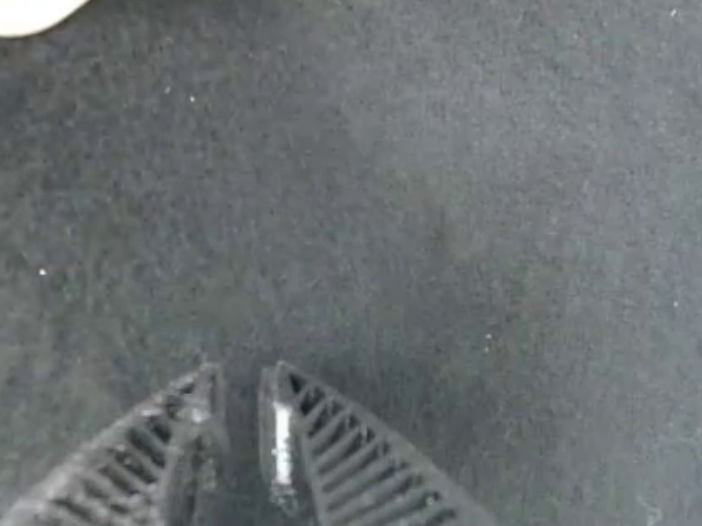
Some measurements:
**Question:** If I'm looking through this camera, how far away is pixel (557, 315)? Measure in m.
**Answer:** 0.188

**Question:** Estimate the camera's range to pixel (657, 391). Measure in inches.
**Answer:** 7.7

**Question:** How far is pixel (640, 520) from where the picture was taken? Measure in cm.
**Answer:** 18.8

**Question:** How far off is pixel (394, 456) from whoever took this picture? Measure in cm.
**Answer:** 10.8

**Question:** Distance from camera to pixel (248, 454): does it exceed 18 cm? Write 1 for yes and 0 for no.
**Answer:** 0

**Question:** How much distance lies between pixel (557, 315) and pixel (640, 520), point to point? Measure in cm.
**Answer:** 5.3

